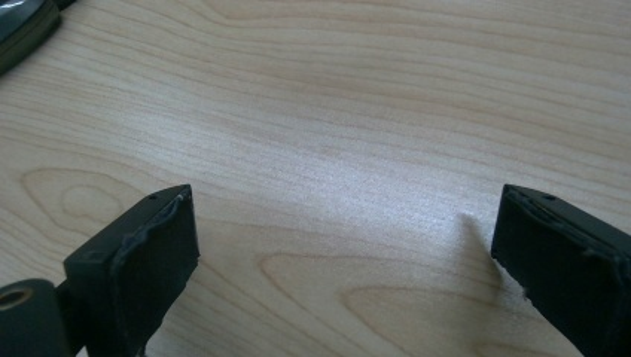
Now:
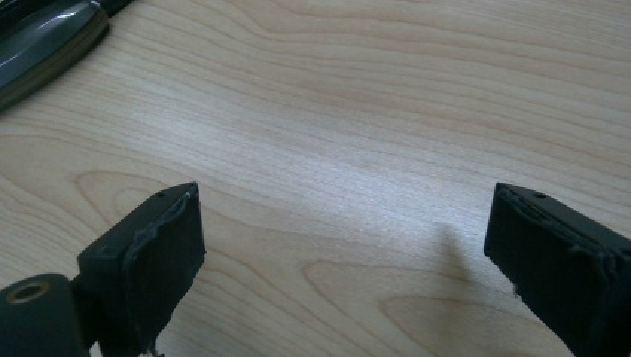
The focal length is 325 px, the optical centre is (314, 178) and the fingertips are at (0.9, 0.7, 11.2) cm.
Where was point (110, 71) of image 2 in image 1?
[61, 65]
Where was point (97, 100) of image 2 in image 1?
[46, 95]
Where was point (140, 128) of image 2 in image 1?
[91, 122]
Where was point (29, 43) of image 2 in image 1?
out of view
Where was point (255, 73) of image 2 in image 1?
[212, 61]
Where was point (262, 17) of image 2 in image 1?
[221, 4]
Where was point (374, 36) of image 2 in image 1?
[338, 19]
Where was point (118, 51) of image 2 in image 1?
[70, 44]
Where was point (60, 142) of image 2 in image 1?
[5, 139]
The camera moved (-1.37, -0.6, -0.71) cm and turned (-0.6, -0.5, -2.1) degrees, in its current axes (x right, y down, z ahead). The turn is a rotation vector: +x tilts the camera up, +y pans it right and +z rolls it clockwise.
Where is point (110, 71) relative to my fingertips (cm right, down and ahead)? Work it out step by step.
In image 1: (61, 65)
Lens distortion: small
Corrected for the turn = (61, 65) rotated by (0.6, 0.5, 2.1) degrees = (69, 53)
Disparity in x = 69 - 110 = -41 px
Pixels from centre = 69 - 314 = -245 px
Depth = (focal length * move right - pixels from centre * move ahead) / disparity = (325 * (-1.37) - (-245) * (-0.71)) / (-41) = (-445.25 - 173.95) / (-41) = -619.2 / (-41) = 15.1 cm
Right of the camera = (x - centre x) * depth / focal length = (110 - 314) * 15.1 / 325 = -9.5 cm
Down from the camera = (y - centre y) * depth / focal length = (71 - 178) * 15.1 / 325 = -5.0 cm
Offset = (right, down, depth) - fingertips = (-9.5, -5.0, 15.1) - (0.9, 0.7, 11.2) = (-10.4, -5.7, 3.9) cm
Would closing now pinch that exact spot? no
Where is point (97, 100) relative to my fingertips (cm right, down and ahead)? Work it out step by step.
In image 1: (46, 95)
Lens distortion: small
Corrected for the turn = (46, 95) rotated by (0.6, 0.5, 2.1) degrees = (53, 82)
Disparity in x = 53 - 97 = -44 px
Pixels from centre = 53 - 314 = -261 px
Depth = (focal length * move right - pixels from centre * move ahead) / disparity = (325 * (-1.37) - (-261) * (-0.71)) / (-44) = (-445.25 - 185.31) / (-44) = -630.56 / (-44) = 14.3 cm
Right of the camera ≈ -9.7 cm
Down from the camera ≈ -3.5 cm
Offset = (right, down, depth) - fingertips = (-9.7, -3.5, 14.3) - (0.9, 0.7, 11.2) = (-10.6, -4.2, 3.1) cm
Would closing now pinch that exact spot? no
